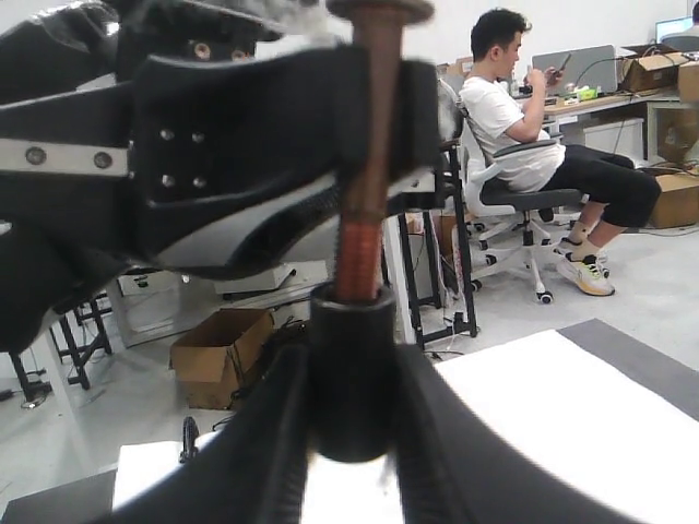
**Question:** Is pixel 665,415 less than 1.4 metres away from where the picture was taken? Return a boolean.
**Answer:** True

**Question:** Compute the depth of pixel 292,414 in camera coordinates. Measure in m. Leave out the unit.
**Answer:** 0.09

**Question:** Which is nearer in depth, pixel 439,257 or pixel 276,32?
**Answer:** pixel 276,32

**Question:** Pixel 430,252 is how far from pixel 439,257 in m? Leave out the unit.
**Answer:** 0.07

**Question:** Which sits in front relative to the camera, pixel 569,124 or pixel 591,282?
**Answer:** pixel 591,282

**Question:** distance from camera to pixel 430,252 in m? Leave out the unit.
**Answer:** 2.44

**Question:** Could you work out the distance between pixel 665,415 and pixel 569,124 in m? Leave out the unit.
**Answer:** 2.99

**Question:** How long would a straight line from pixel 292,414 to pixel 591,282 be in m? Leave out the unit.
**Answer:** 2.54

